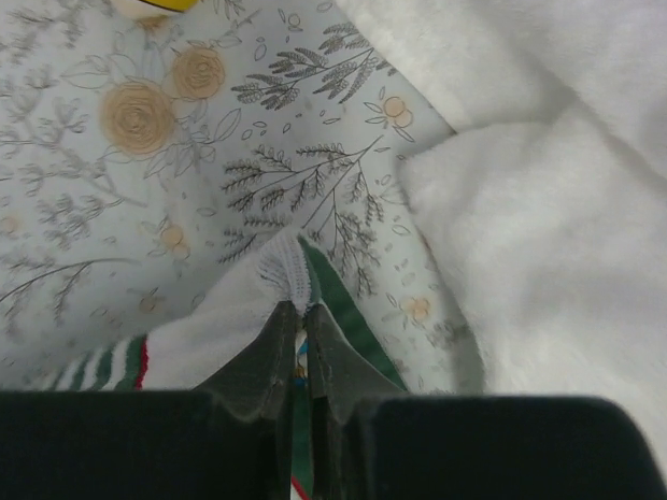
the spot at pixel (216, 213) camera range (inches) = 10.0
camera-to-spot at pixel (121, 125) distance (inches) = 9.6
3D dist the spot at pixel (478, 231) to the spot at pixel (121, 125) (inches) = 7.5
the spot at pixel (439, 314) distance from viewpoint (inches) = 10.5
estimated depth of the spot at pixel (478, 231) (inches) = 7.9
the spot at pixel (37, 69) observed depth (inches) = 9.4
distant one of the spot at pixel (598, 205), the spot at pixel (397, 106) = spot at pixel (397, 106)
